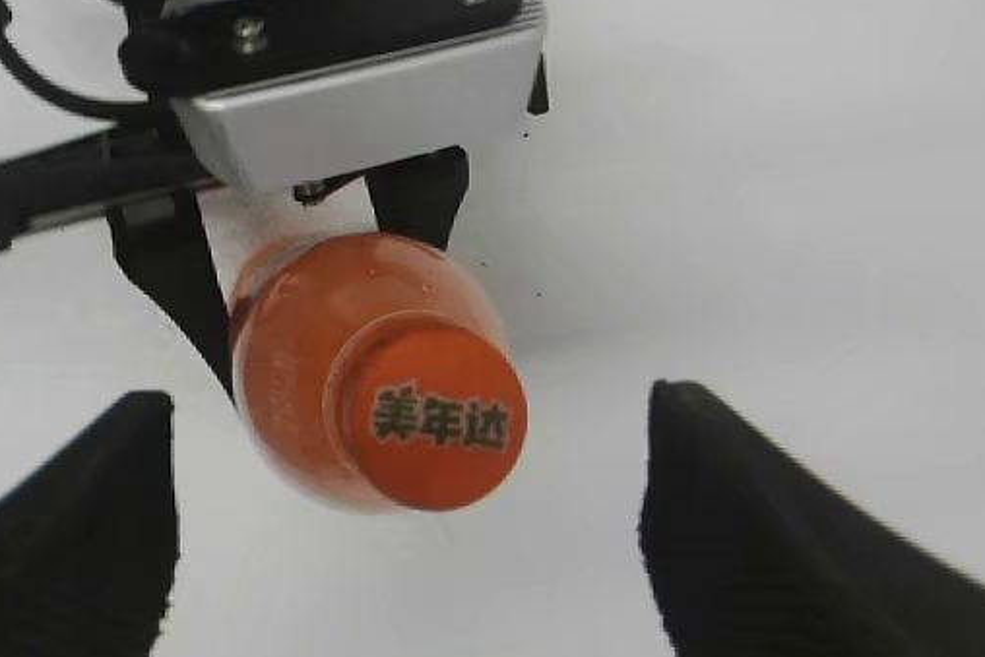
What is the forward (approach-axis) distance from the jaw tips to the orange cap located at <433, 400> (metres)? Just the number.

0.023

